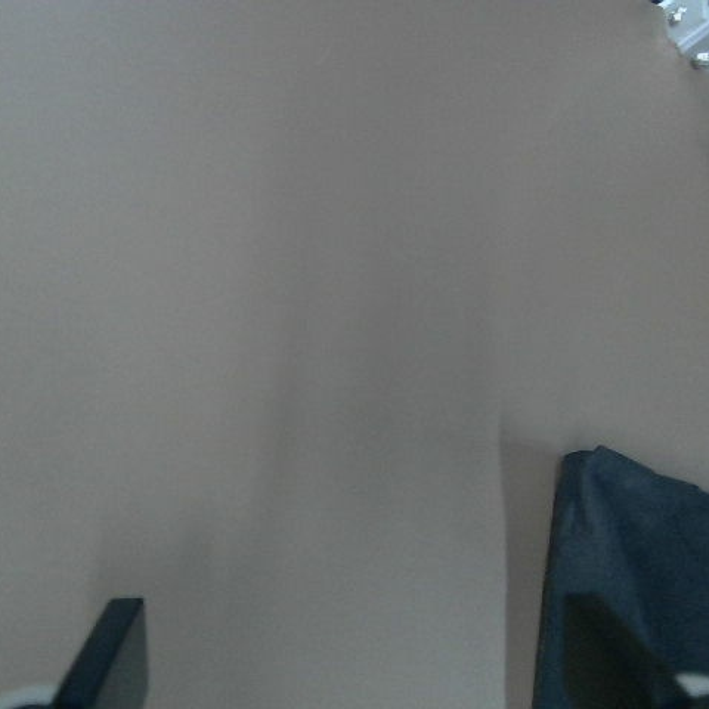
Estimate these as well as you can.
- What is the Euclidean distance from the gripper fingertips to the fabric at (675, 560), in cm? A rough figure will do. Spell it out.
- Seventeen centimetres
